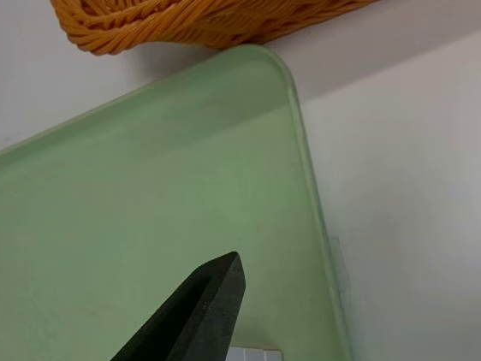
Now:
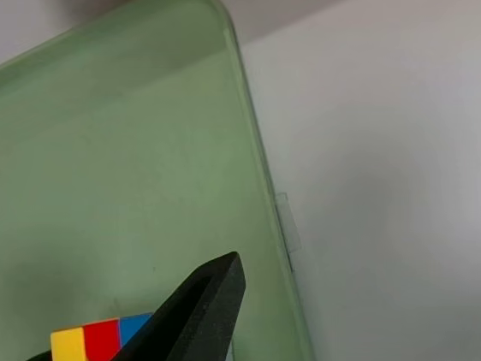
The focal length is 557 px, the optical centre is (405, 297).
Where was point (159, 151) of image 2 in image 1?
[222, 195]
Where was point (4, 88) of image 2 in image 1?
[82, 136]
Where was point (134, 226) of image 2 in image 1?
[197, 262]
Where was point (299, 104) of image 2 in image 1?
[351, 155]
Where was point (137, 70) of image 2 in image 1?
[204, 122]
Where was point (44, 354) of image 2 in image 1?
out of view
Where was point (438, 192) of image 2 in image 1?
[479, 237]
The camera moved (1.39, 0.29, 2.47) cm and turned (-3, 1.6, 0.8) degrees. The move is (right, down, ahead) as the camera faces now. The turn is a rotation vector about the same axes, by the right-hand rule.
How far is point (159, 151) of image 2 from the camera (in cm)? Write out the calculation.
Match in image 1: (222, 195)
Lens distortion: small
Corrected for the turn = (222, 195) rotated by (3, -1.6, -0.8) degrees = (201, 166)
Disparity in x = 201 - 159 = 42 px
Pixels from centre = 201 - 405 = -204 px
Depth = (focal length · move right - pixels from centre · move ahead) / disparity = (557 · 1.39 - (-204) · 2.47) / 42 = (774.23 - (-503.88)) / 42 = 1278.11 / 42 = 30.4 cm
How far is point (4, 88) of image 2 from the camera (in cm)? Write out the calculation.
Match in image 1: (82, 136)
Lens distortion: too large to triangulate
Depth ≈ 33.3 cm
